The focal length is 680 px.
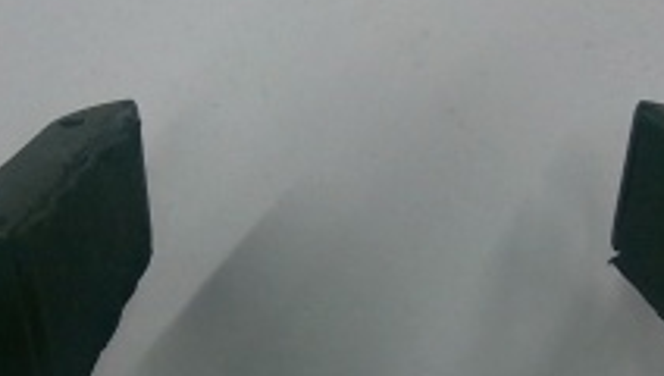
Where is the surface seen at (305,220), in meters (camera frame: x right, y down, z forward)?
(-0.005, 0.006, 0.118)

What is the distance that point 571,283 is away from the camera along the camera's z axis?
110 millimetres

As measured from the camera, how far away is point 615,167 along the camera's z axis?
0.392 ft

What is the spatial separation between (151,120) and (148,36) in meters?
0.021

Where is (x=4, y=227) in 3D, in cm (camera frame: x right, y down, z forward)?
(-3.4, 0.4, 7.1)

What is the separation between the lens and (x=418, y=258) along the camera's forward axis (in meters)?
0.114

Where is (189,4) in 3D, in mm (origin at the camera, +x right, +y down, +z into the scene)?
(-30, -38, 142)

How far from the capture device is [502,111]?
12.6 cm

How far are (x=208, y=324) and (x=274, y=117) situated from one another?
4.0 cm

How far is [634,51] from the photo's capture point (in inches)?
5.12

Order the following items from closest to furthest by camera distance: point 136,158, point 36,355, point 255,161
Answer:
1. point 36,355
2. point 136,158
3. point 255,161

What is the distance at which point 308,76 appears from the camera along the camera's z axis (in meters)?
0.132

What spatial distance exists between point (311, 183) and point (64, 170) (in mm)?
48

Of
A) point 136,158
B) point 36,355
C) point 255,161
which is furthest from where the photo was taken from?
point 255,161

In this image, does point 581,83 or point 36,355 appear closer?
point 36,355

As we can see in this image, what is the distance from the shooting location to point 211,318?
0.111 meters

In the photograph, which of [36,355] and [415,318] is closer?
[36,355]

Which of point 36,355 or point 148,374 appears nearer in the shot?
point 36,355

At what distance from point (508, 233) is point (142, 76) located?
7.6 cm

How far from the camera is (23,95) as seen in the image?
0.134m

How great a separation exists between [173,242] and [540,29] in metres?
0.081

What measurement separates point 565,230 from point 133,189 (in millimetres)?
70

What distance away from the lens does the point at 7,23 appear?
0.469 ft
